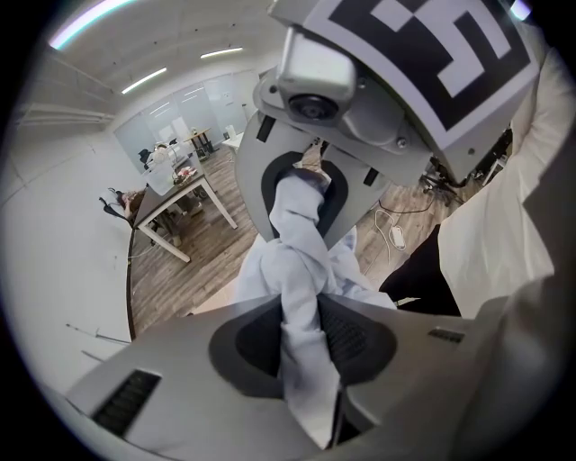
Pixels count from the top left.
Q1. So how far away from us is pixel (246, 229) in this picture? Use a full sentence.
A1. From the viewpoint of this photo, pixel (246, 229) is 1.52 metres away.

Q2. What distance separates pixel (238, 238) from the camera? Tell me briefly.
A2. The image puts pixel (238, 238) at a depth of 1.46 metres.

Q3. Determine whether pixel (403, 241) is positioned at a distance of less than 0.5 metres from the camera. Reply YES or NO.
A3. NO

